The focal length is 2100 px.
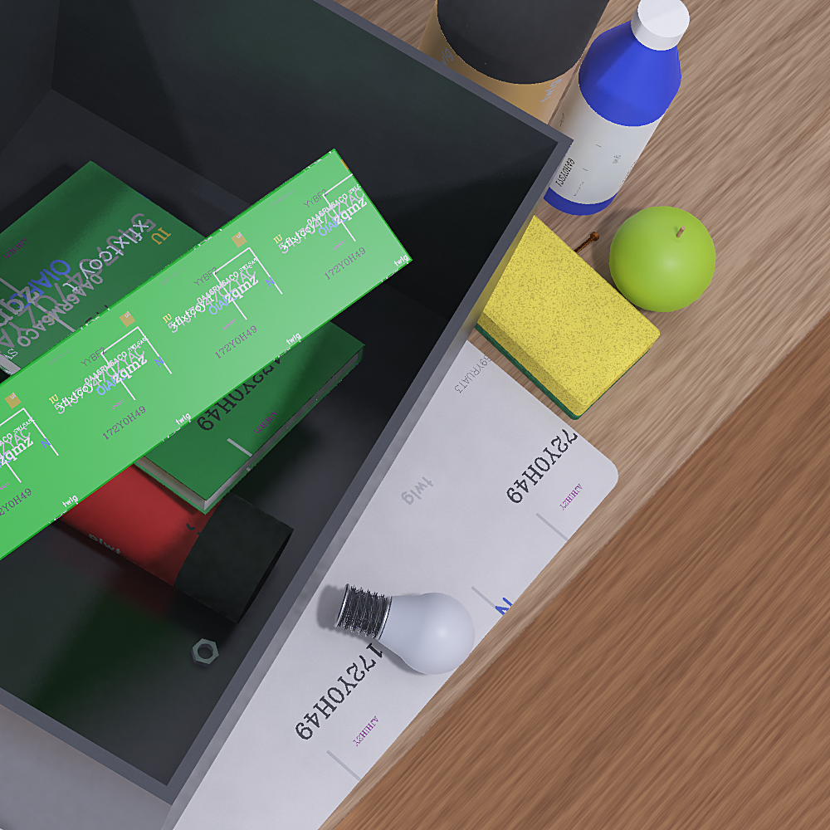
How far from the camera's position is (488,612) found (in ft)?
3.92

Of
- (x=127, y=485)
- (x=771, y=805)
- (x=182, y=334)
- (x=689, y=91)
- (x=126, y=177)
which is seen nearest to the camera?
(x=182, y=334)

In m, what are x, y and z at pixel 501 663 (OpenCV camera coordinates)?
(0.079, 0.225, 1.902)

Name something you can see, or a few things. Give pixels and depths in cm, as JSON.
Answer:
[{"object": "nut", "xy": [210, 646], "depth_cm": 114.5}, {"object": "bottle", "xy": [617, 104], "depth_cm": 120.5}]

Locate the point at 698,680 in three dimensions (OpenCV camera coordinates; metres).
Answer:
(0.261, 0.245, 1.935)

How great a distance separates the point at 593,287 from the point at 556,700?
2.341ft

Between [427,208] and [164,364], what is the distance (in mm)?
295

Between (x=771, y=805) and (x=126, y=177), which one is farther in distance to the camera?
(x=771, y=805)

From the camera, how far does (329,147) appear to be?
3.851 ft

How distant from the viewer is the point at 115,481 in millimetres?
1113

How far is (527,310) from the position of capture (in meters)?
1.25

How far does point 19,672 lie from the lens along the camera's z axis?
3.680 feet

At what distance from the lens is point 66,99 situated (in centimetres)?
126.9

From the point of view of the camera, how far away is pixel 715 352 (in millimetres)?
1298

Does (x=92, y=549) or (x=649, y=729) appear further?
(x=649, y=729)

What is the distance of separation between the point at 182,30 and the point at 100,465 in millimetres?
332

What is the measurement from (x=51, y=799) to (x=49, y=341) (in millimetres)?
266

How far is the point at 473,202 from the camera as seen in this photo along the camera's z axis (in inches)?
45.23
